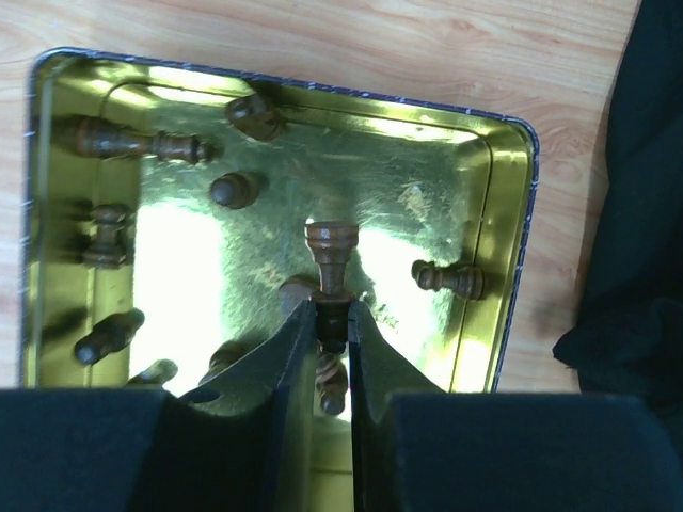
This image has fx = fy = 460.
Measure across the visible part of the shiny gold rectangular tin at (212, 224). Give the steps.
Actual span: about 16.9 cm
Edges: (26, 216), (524, 238)
Apparent span = sqrt((524 - 26)^2 + (238 - 216)^2) = 498 px
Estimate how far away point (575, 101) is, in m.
0.205
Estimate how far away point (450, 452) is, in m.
0.031
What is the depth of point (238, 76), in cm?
14.7
